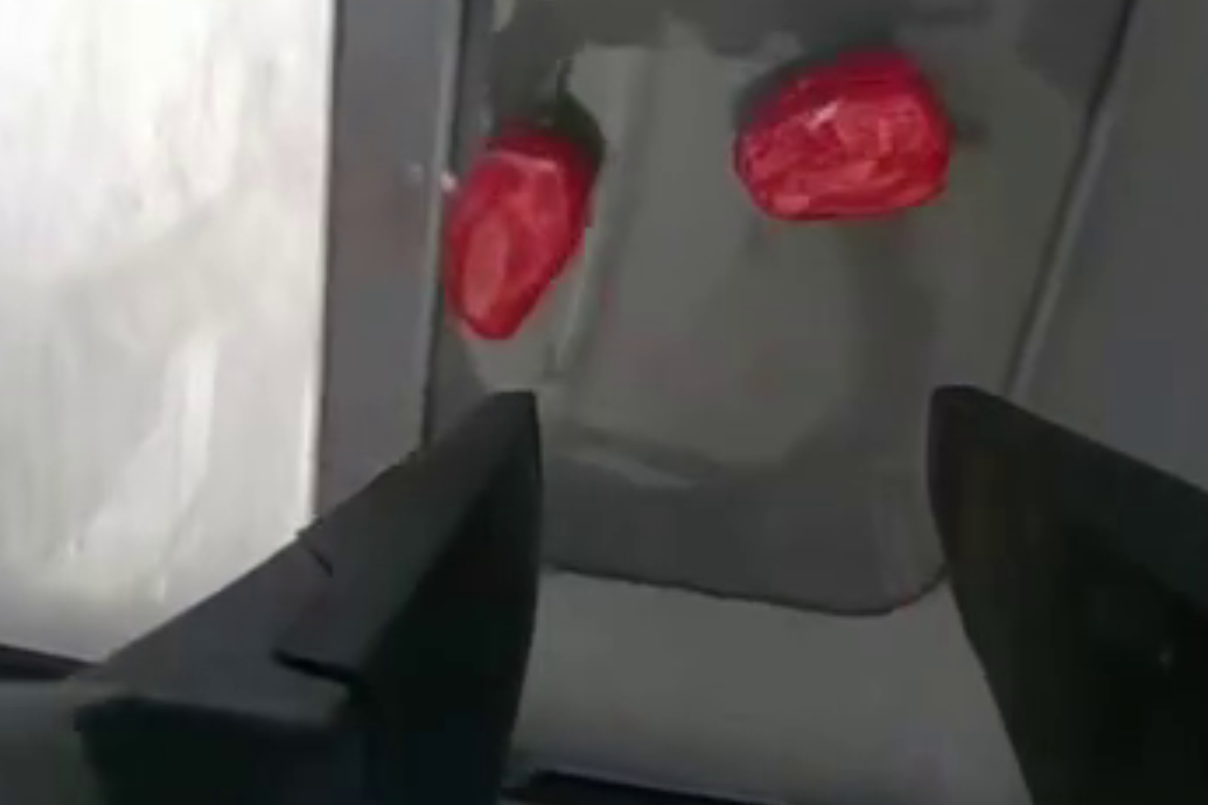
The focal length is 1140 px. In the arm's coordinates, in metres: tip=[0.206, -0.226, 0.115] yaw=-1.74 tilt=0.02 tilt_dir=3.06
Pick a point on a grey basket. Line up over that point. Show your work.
Grey basket: at (684, 400)
Going straight down, the gripper lands at: (676, 133)
Offset right in the picture ≈ 0.003 m
Offset up in the picture ≈ -0.057 m
Picture right, in the arm's axes = (cos(yaw), sin(yaw)) = (cos(-1.74), sin(-1.74)) = (-0.168, -0.986)
Picture up, in the arm's axes = (-sin(yaw), cos(yaw)) = (0.986, -0.168)
Move = offset right · picture right + offset up · picture up = 0.003 · (-0.168, -0.986) + (-0.057) · (0.986, -0.168) = (-0.057, 0.007) m
New position = tip + move = (0.206, -0.226) + (-0.057, 0.007) = (0.149, -0.219) m
Length of the move = √((-0.057)² + 0.007²) = 0.057 m
Lined up already (within 0.02 m)? 0.057 ≥ 0.02, so no
